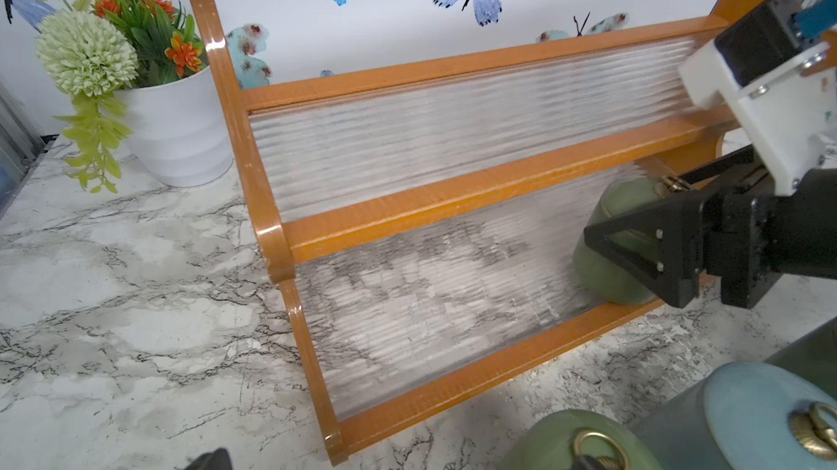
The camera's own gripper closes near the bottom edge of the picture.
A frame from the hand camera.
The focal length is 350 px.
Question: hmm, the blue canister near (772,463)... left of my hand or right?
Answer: right

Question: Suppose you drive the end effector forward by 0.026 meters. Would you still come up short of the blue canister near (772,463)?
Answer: yes

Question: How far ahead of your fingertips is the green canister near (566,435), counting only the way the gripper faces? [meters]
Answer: 0.061 meters

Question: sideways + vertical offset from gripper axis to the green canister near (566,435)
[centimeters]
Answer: right: 8.8 centimeters, down: 6.3 centimeters

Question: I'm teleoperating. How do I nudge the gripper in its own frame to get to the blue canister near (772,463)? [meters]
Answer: right: 0.179 meters, down: 0.064 meters, forward: 0.046 meters

